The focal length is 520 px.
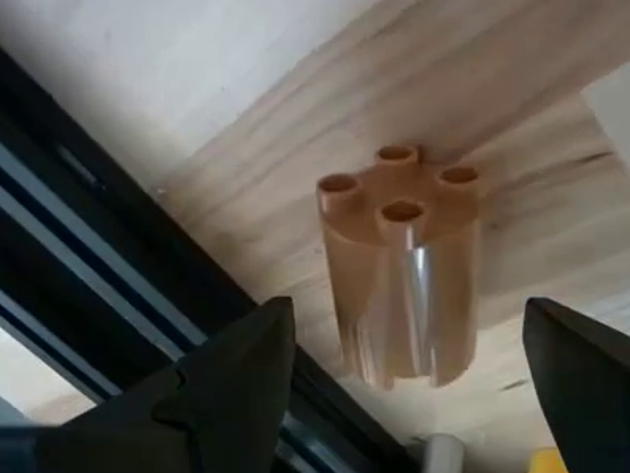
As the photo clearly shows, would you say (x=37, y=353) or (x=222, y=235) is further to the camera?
(x=37, y=353)

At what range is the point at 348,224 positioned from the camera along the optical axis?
96 millimetres

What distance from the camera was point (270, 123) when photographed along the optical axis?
11.5 centimetres

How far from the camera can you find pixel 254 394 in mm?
79

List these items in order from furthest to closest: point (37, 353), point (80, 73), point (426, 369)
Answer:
point (37, 353), point (80, 73), point (426, 369)

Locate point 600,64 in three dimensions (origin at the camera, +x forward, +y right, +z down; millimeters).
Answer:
(83, 49, -30)

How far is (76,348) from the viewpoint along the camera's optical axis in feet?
0.555

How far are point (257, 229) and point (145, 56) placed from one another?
0.048 meters

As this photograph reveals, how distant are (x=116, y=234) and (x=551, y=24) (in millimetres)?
111

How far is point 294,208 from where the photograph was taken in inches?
5.01

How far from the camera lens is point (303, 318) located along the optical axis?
0.150 meters

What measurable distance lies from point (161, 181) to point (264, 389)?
0.074m

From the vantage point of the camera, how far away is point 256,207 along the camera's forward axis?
0.431 feet

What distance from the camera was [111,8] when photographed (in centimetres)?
11.3

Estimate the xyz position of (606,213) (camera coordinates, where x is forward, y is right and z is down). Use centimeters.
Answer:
(9.8, 5.9, -0.5)

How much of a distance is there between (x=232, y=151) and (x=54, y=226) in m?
0.053
